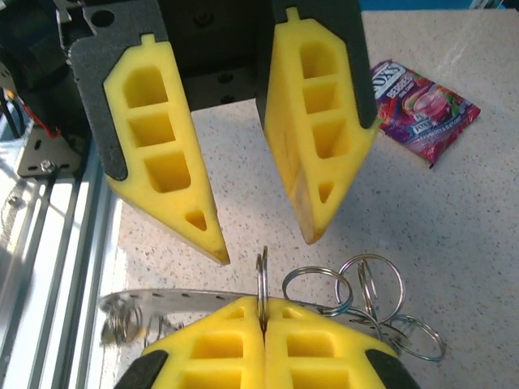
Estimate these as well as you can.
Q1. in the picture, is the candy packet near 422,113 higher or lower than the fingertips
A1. higher

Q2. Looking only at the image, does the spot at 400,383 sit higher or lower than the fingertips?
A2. lower

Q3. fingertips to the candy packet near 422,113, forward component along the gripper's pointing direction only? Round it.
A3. 34 centimetres

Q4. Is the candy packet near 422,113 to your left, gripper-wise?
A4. no

